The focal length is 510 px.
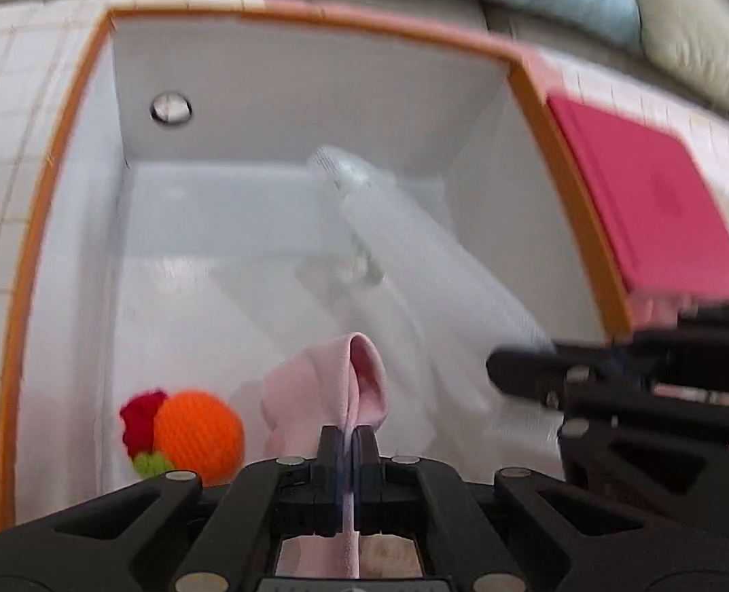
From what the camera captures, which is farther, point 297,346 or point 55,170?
point 297,346

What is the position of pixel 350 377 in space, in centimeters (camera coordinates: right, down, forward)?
(-0.4, 2.4, 14.7)

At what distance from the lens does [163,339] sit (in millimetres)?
238

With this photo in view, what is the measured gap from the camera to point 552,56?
0.482 meters

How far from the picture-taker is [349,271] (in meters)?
0.285

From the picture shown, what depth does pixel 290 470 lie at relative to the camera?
0.316ft

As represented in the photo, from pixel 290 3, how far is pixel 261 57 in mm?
231

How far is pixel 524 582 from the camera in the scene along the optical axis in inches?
2.31

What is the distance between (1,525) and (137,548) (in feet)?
0.213

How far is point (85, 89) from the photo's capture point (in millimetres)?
168

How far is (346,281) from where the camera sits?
0.925ft

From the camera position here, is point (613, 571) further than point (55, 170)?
No

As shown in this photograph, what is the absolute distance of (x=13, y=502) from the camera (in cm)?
10.0

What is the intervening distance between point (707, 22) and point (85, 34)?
76.8 cm

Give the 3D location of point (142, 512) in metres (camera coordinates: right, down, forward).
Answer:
(-0.041, 0.040, 0.081)

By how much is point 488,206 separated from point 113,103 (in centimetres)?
21.2

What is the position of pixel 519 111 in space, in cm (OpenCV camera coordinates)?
(8.2, -9.8, 24.6)

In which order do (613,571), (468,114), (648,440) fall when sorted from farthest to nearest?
(468,114)
(648,440)
(613,571)

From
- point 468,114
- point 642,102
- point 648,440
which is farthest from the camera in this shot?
point 642,102

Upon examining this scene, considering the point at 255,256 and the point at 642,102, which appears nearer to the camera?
the point at 255,256

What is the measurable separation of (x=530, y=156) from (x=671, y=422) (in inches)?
6.93

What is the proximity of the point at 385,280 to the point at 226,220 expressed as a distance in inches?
3.79

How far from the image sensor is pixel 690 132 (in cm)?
51.8
